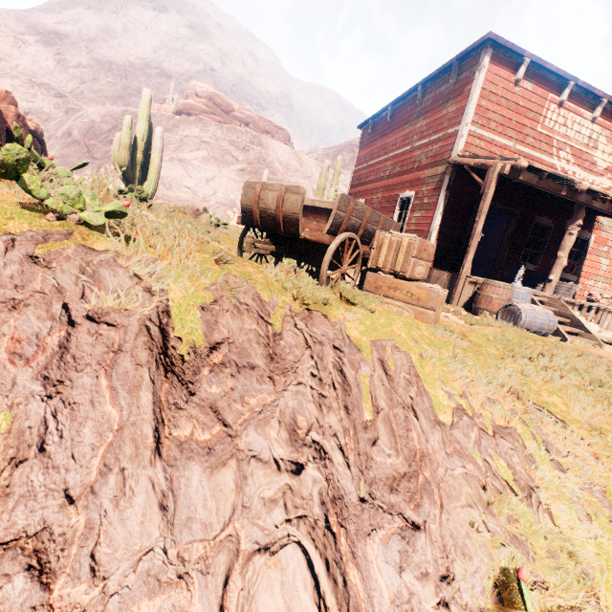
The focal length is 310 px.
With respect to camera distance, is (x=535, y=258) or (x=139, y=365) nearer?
(x=139, y=365)

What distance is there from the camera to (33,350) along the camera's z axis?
132 cm

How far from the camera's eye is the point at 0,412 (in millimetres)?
1170

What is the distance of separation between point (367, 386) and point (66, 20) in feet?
337

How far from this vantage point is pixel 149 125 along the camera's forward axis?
465 inches

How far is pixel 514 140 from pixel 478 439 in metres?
10.1

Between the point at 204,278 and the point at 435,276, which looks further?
the point at 435,276

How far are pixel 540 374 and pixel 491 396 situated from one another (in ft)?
4.04

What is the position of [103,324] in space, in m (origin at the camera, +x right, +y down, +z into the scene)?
(-1.03, 0.09, 1.55)

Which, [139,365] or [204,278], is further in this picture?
[204,278]

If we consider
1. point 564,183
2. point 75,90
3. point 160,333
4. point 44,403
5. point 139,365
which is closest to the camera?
point 44,403

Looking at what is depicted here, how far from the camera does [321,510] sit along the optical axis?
67.1 inches

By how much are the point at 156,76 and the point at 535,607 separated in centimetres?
8489

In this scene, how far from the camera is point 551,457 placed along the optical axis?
2.70 m

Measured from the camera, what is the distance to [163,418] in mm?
1545

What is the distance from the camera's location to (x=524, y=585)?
170 cm

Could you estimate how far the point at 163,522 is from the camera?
53.2 inches

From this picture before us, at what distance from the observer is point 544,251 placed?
10547 millimetres

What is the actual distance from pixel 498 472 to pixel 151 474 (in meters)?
2.60

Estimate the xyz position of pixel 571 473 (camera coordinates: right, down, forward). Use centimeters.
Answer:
(226, 143, 261)

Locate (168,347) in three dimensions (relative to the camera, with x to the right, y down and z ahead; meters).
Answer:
(-0.76, 0.23, 1.69)

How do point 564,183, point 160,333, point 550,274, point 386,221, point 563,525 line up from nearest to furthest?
point 160,333 < point 563,525 < point 386,221 < point 564,183 < point 550,274

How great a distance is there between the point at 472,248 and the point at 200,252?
7.15 metres
